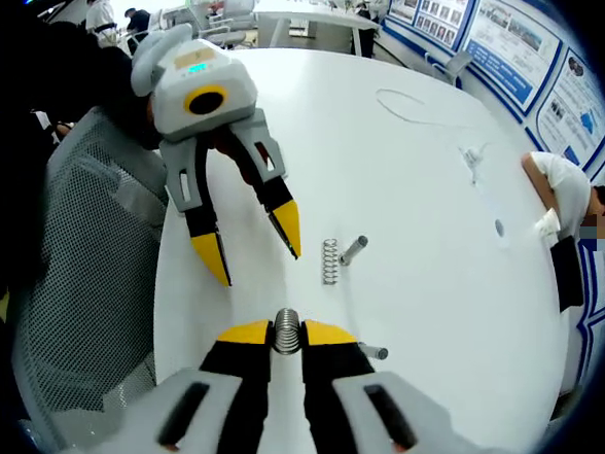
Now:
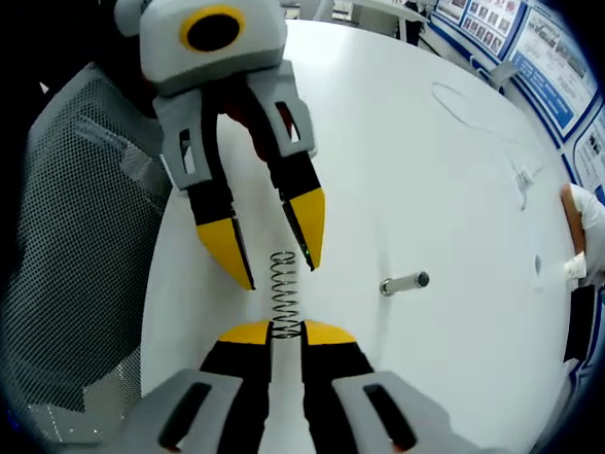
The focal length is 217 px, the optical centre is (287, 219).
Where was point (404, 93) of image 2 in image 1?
[349, 104]
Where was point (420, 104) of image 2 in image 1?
[363, 112]
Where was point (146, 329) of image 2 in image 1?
[158, 321]
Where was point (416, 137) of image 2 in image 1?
[359, 141]
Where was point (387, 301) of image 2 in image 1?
[346, 272]
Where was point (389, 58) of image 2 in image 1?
[336, 74]
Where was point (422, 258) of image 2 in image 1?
[372, 234]
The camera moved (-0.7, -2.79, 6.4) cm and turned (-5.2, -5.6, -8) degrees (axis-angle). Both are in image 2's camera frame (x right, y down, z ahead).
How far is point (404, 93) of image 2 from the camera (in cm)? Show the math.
Same point in image 1: (349, 104)
Lens distortion: too large to triangulate
Depth by eye ≈ 30.1 cm
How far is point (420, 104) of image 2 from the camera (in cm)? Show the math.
Same point in image 1: (363, 112)
Lens distortion: too large to triangulate
Depth by eye ≈ 29.1 cm
